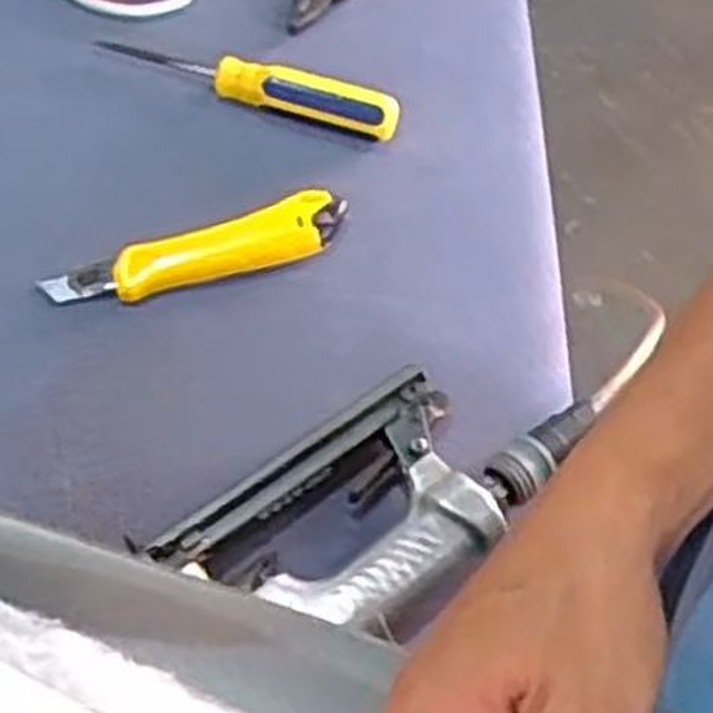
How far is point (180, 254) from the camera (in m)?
0.62
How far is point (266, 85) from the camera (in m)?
0.68
